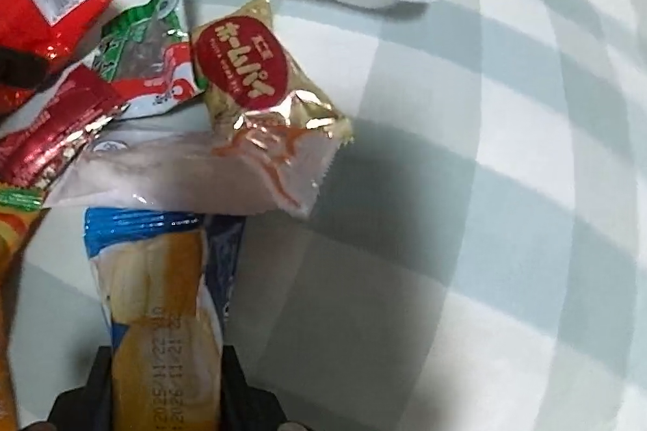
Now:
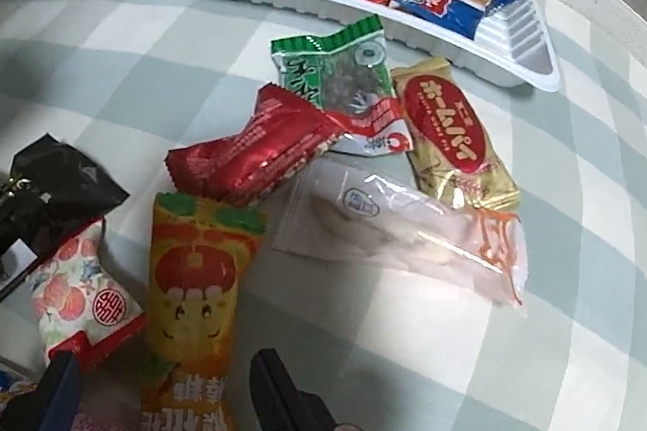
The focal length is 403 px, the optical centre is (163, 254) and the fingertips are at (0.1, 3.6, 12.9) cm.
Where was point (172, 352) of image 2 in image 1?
out of view
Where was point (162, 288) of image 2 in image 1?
out of view
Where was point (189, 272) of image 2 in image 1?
out of view
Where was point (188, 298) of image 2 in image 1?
out of view
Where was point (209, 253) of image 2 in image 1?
out of view
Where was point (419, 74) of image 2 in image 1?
[225, 15]
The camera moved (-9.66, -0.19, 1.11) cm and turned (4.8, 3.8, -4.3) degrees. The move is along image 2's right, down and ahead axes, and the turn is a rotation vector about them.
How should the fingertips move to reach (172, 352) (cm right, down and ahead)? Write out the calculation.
Same point in image 1: out of view, so can't triangulate
Depth by eye ≈ 12.2 cm
Right of the camera = (x − centre x) × depth ÷ focal length = (172 − 163) × 12.2 ÷ 403 = 0.3 cm
Down from the camera = (y − centre y) × depth ÷ focal length = (352 − 254) × 12.2 ÷ 403 = 3.0 cm
Offset = (right, down, depth) − fingertips = (0.3, 3.0, 12.2) − (0.1, 3.6, 12.9) = (0.2, -0.6, -0.7) cm
Would the fingertips close on that exact spot? yes
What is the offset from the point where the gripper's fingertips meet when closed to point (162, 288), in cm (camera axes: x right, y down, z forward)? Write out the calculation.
Same point in image 1: out of view, so can't triangulate
Depth by eye ≈ 12.6 cm
Right of the camera = (x − centre x) × depth ÷ focal length = (162 − 163) × 12.6 ÷ 403 = 0.0 cm
Down from the camera = (y − centre y) × depth ÷ focal length = (288 − 254) × 12.6 ÷ 403 = 1.1 cm
Offset = (right, down, depth) − fingertips = (0.0, 1.1, 12.6) − (0.1, 3.6, 12.9) = (-0.1, -2.5, -0.3) cm
Would the fingertips close on that exact spot? no
